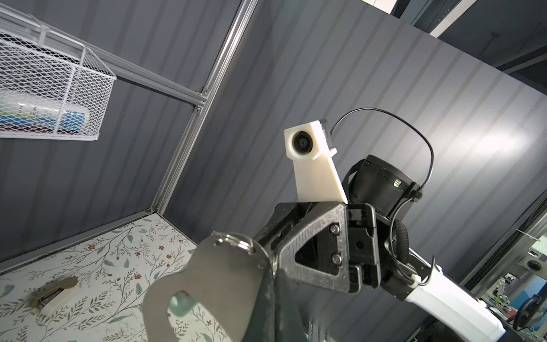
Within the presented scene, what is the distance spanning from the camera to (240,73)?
672mm

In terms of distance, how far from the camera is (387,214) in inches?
8.74

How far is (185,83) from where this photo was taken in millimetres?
597

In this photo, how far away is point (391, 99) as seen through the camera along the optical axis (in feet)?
1.88

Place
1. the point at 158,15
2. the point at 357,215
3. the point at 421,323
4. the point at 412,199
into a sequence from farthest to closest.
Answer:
the point at 421,323 > the point at 158,15 > the point at 412,199 > the point at 357,215

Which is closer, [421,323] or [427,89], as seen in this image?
[427,89]

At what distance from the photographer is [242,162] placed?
707mm

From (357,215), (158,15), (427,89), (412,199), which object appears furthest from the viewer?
(427,89)

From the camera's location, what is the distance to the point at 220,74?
675 millimetres

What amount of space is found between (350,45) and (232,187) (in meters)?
0.59

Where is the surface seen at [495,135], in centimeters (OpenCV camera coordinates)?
(60.9, -9.2, 52.5)

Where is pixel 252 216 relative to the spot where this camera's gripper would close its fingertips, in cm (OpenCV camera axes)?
(-7.7, 10.9, 62.8)

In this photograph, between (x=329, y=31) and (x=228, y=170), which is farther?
(x=228, y=170)

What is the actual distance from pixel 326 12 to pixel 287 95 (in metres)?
0.25

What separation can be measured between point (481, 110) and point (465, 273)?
0.45m

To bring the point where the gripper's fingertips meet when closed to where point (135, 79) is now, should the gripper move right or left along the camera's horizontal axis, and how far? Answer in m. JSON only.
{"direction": "left", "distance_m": 0.317}

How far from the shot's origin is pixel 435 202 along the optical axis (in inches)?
22.74

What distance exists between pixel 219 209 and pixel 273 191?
231mm

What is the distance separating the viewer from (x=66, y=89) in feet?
0.85

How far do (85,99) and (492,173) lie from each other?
0.94 m

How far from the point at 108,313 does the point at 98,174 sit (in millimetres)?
314

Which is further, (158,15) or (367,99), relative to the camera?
(367,99)

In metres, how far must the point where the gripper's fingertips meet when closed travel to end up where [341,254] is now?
0.08

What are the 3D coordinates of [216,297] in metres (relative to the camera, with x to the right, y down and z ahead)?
(-0.030, 0.063, 0.103)

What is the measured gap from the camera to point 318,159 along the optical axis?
179 mm

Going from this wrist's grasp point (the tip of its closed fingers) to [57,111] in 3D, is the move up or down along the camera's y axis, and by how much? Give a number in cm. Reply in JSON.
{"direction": "up", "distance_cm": 12.9}

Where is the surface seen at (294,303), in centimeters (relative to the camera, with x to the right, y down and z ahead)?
(0.8, 4.7, 7.2)
